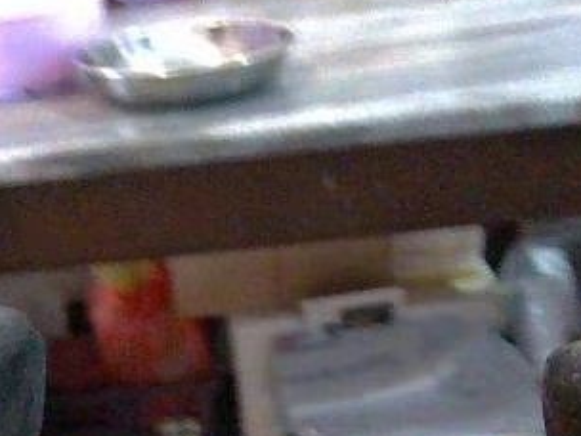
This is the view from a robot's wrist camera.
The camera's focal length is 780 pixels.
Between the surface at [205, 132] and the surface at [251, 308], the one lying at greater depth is the surface at [251, 308].
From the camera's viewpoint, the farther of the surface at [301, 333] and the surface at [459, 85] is the surface at [301, 333].
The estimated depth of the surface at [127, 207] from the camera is 519 millimeters.
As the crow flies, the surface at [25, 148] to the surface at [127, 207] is 77 millimeters.
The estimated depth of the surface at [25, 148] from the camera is 476 millimeters.
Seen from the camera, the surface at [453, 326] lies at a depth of 1066 millimeters.
